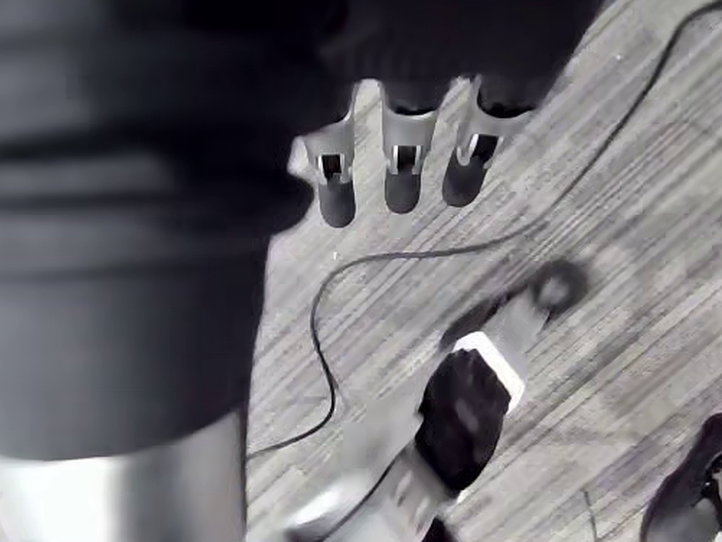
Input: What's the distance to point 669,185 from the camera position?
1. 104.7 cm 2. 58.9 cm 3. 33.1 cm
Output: 2
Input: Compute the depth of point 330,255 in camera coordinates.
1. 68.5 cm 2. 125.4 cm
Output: 1
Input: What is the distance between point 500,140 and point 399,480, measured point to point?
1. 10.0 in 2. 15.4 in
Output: 1
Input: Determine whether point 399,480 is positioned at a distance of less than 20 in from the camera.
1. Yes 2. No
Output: 1
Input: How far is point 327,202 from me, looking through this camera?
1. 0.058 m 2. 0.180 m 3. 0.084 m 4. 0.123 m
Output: 2
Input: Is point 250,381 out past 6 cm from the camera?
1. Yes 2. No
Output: 1
